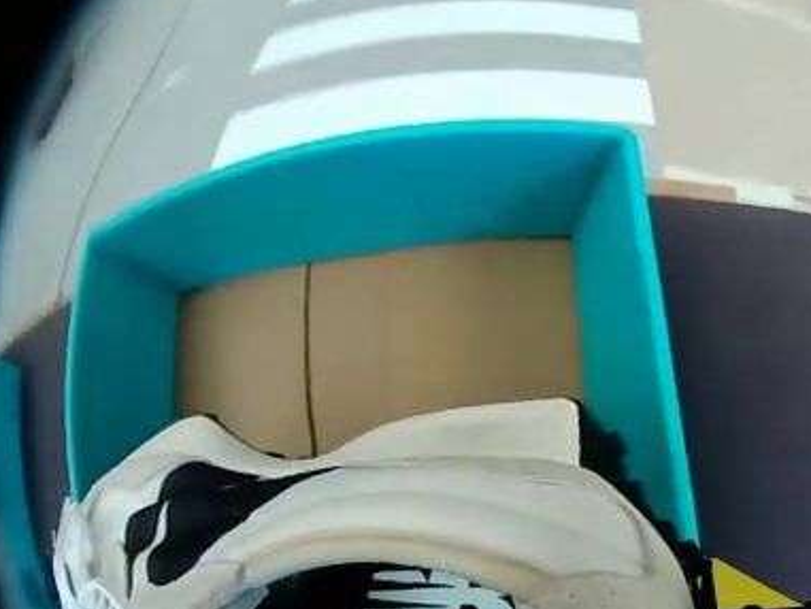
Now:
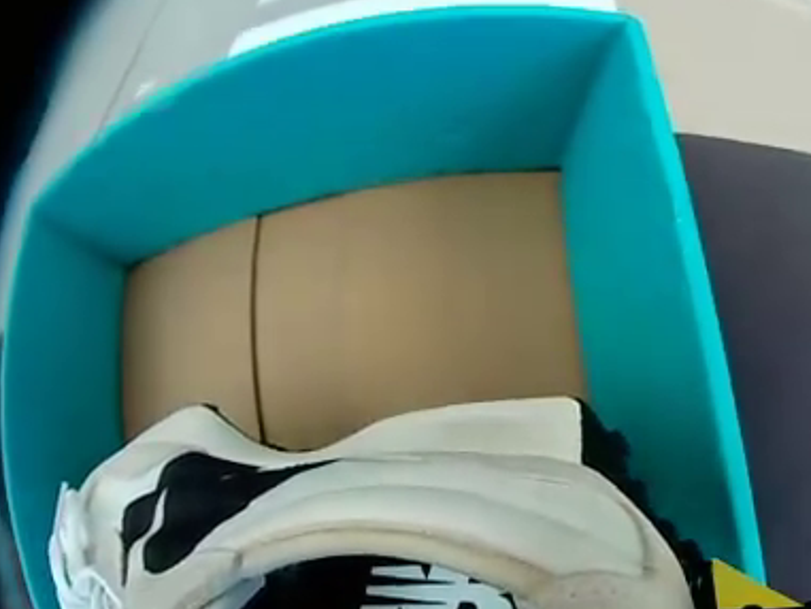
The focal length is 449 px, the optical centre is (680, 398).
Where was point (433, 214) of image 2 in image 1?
[464, 272]
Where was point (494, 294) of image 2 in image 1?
[515, 345]
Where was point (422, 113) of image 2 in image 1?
[456, 195]
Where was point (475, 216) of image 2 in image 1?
[500, 276]
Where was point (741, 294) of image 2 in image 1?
[725, 347]
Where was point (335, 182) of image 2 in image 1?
[379, 239]
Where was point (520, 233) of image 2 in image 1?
[537, 292]
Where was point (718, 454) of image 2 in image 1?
[675, 494]
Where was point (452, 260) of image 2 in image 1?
[480, 314]
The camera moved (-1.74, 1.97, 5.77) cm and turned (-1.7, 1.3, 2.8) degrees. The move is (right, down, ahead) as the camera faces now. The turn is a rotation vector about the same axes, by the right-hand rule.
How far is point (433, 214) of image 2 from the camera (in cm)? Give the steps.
Match in image 1: (464, 272)
Lens distortion: too large to triangulate
Depth ≈ 22.4 cm
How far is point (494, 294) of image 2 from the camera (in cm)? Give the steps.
Match in image 1: (515, 345)
Lens distortion: too large to triangulate
Depth ≈ 24.0 cm
